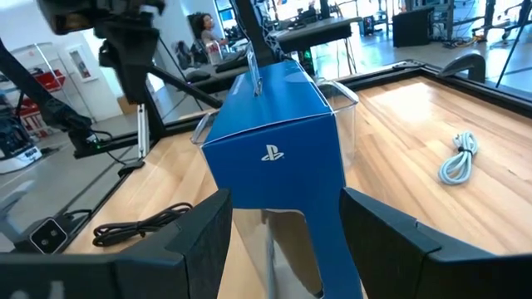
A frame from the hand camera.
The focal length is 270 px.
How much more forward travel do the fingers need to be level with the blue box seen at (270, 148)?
23 mm
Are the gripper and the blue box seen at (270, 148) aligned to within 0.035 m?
yes
